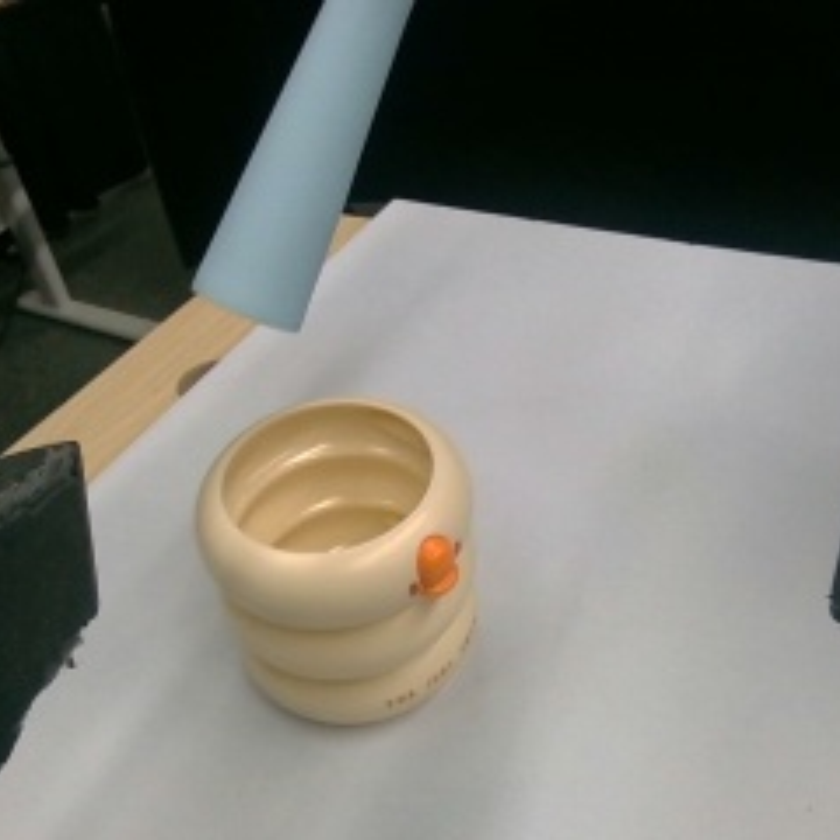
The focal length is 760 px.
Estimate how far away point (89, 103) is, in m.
2.117
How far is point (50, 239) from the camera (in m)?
2.258
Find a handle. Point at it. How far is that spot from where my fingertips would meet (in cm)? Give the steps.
Where the fingertips would meet: pixel (459, 469), depth ≈ 11.4 cm
Handle: pixel (299, 159), depth ≈ 19.0 cm
Forward = object depth - fingertip depth = 19.0 - 11.4 = 7.6 cm
Right of the fingertips ≈ -3.4 cm
Down from the fingertips ≈ -7.3 cm
Straight-line distance = √(forward² + right² + down²) = √(7.6² + (-3.4)² + (-7.3)²) = 11.1 cm
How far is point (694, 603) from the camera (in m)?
0.338
